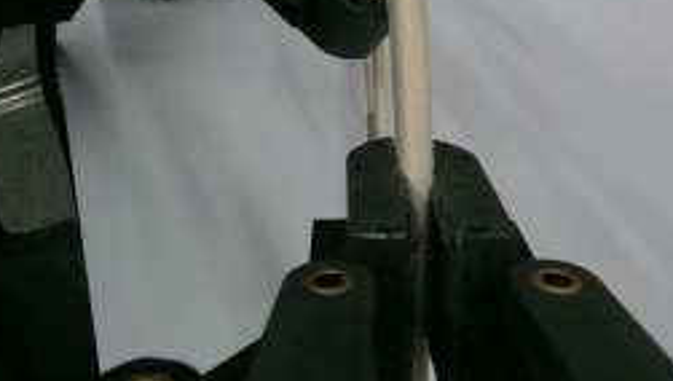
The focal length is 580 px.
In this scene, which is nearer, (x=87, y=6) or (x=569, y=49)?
(x=569, y=49)

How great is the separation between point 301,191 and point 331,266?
0.612 ft

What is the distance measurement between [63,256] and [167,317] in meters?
0.188

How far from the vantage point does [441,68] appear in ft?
0.975

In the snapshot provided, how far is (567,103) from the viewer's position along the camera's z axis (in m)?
0.273

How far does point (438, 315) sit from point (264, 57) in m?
0.256

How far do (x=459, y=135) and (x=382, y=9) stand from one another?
12.7 centimetres

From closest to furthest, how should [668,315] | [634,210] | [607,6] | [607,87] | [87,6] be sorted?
[668,315] → [634,210] → [607,87] → [607,6] → [87,6]

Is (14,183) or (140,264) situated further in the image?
(14,183)

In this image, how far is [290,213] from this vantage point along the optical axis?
0.832ft

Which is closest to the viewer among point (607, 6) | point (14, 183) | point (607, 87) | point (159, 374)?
point (159, 374)

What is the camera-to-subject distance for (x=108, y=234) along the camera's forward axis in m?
0.258

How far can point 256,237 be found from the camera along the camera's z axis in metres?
0.248

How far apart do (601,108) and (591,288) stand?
0.741ft

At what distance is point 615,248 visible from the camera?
0.225 meters

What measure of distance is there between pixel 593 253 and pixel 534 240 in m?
0.022

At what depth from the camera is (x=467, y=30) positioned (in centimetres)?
31.2

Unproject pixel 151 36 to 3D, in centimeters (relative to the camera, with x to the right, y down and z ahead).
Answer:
(-10.9, -9.1, 34.1)

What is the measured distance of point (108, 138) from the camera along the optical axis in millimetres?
294

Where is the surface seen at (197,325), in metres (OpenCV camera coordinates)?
(-0.053, 0.051, 0.227)

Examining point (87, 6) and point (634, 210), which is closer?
point (634, 210)

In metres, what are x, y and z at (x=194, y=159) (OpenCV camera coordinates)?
(-0.067, -0.015, 0.279)

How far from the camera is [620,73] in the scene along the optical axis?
0.280 m
